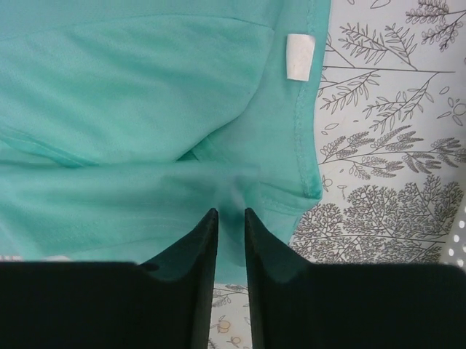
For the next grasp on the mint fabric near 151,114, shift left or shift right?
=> left
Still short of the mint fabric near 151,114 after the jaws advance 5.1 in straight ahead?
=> no
